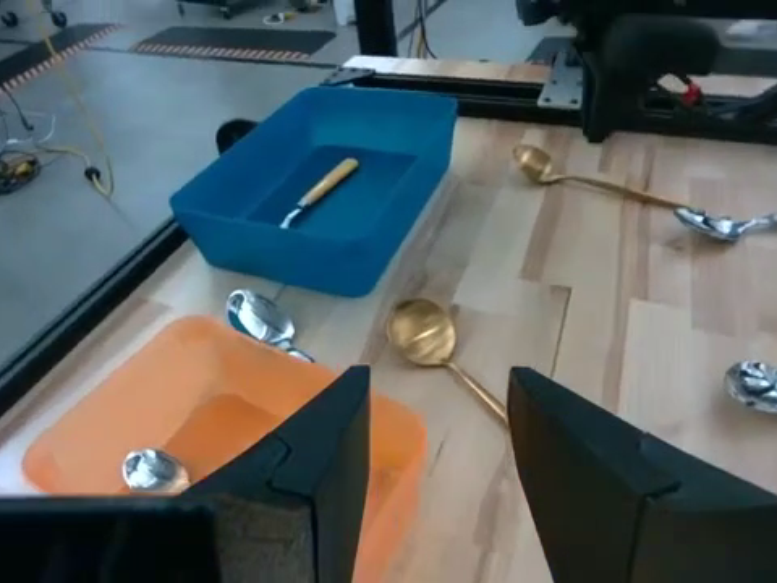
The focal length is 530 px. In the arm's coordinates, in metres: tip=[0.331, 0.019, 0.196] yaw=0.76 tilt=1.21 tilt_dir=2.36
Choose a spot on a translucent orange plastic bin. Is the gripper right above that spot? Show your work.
Translucent orange plastic bin: at (211, 387)
Spot straight below the gripper: below the picture
Offset right in the picture: about -0.151 m
Offset up in the picture: about 0.165 m
Picture right, in the arm's axes = (cos(yaw), sin(yaw)) = (cos(0.76), sin(0.76)) = (0.725, 0.689)
Picture up, in the arm's axes = (-sin(yaw), cos(yaw)) = (-0.689, 0.725)
Move = offset right * picture right + offset up * picture up = -0.151 * (0.725, 0.689) + 0.165 * (-0.689, 0.725) = (-0.223, 0.016) m
New position = tip + move = (0.331, 0.019) + (-0.223, 0.016) = (0.108, 0.035) m
Length of the move = sqrt((-0.223)^2 + 0.016^2) = 0.224 m
Lined up (within 0.02 m)? 0.224 >= 0.02, so no
